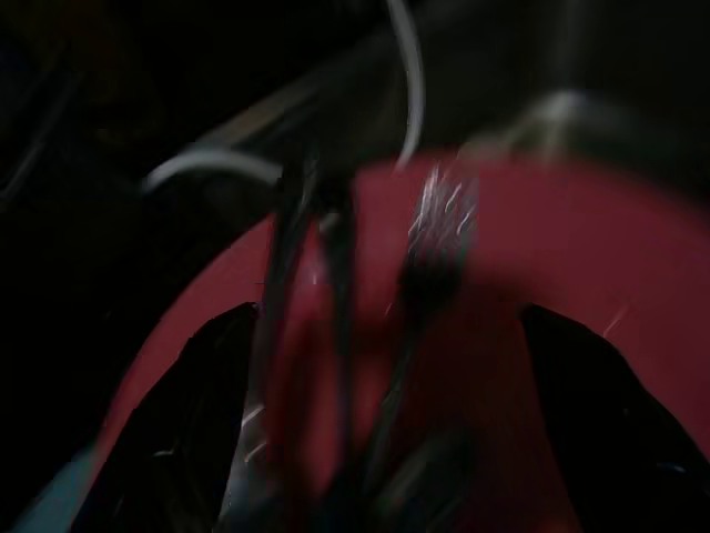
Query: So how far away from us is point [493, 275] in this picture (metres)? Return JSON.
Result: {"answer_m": 0.162}
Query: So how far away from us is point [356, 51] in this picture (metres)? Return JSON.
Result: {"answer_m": 0.416}
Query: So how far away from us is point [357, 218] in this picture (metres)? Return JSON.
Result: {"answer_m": 0.185}
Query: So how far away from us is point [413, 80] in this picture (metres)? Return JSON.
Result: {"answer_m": 0.448}
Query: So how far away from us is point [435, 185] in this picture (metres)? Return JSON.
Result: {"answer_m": 0.181}
